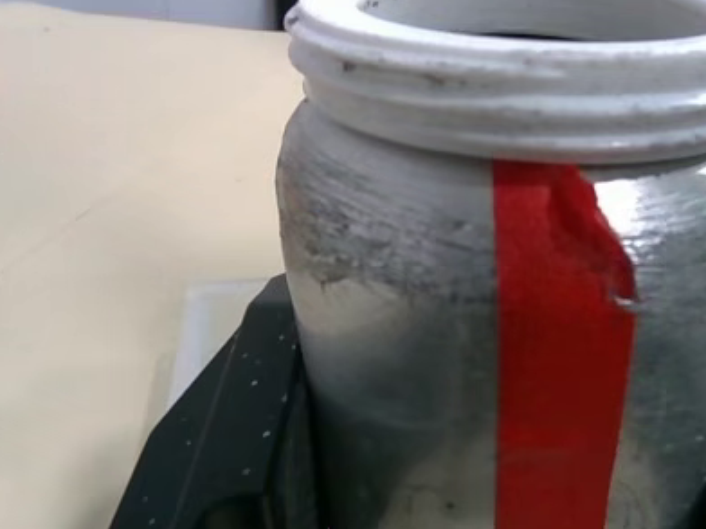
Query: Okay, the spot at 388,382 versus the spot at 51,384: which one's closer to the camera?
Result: the spot at 388,382
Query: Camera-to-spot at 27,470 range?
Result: 9.6 inches
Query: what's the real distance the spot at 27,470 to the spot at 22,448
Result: 0.4 inches
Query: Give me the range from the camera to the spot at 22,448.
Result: 9.9 inches
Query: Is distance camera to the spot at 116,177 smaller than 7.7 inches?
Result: no
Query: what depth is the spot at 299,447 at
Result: 2.6 inches
